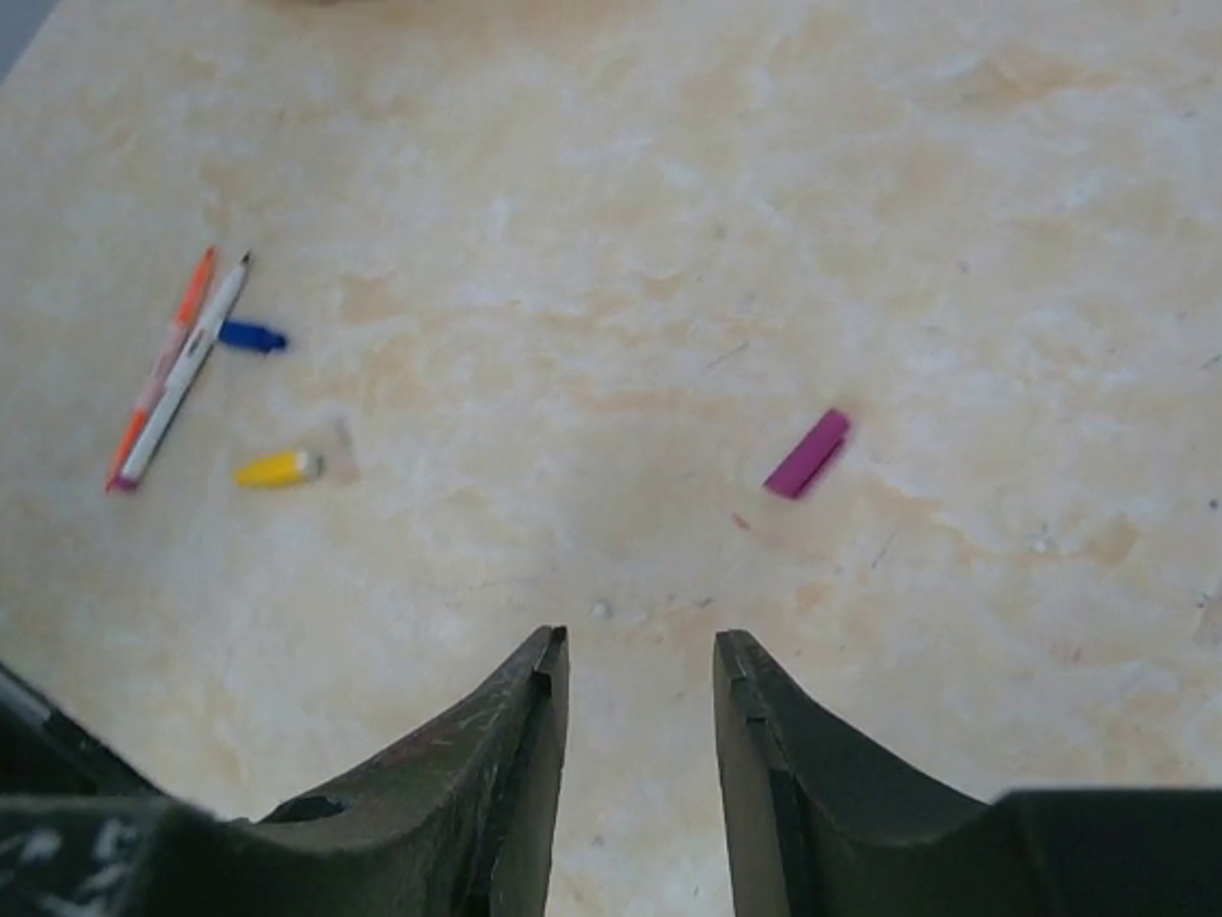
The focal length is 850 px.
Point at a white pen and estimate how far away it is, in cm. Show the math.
Location: (200, 344)
Endpoints: (123, 487), (247, 254)
Size in pixels = √((247 − 123)² + (487 − 254)²) = 264 px
Actual size ≈ 13.3 cm
Depth = focal length × actual size / size in pixels = 850 × 13.3 / 264 = 42.8 cm
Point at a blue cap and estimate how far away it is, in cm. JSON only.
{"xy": [243, 336], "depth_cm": 41.1}
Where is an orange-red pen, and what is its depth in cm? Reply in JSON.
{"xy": [204, 269], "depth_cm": 43.8}
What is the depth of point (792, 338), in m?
0.358
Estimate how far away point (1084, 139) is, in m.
0.350
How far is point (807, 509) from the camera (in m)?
0.339
